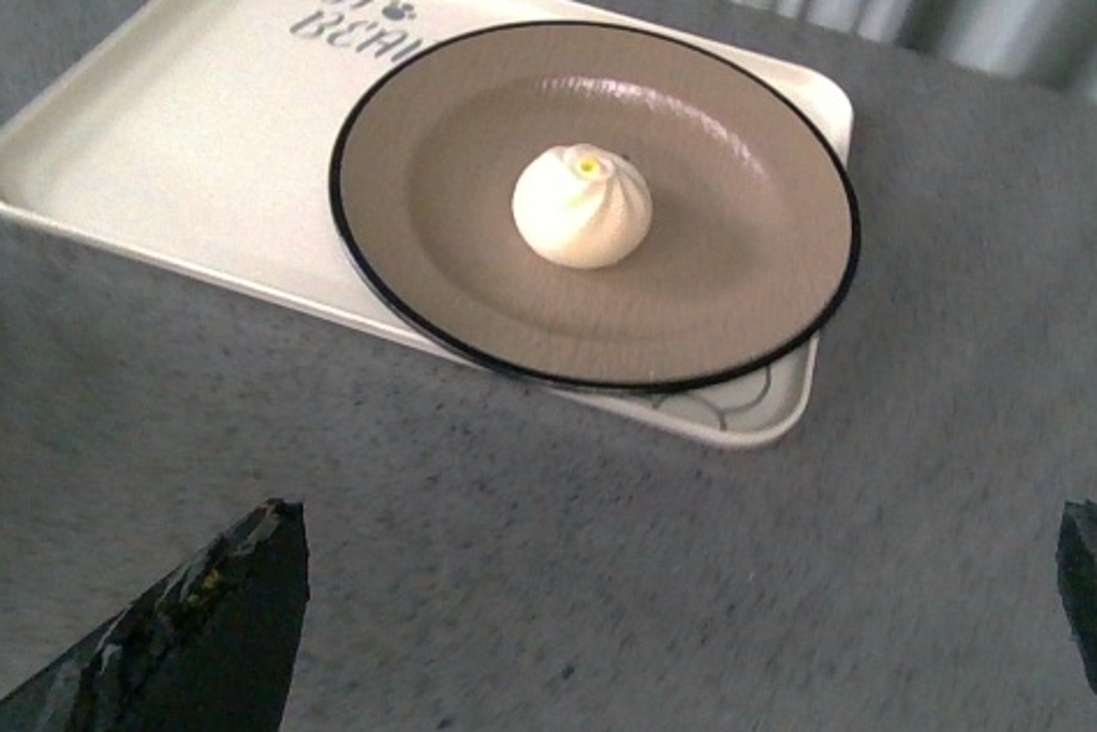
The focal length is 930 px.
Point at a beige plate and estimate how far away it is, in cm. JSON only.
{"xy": [741, 265], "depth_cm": 39.3}
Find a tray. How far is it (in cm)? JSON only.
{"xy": [177, 149], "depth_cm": 43.1}
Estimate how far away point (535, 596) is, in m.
0.316
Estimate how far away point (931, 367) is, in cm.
41.0
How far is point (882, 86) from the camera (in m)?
0.545
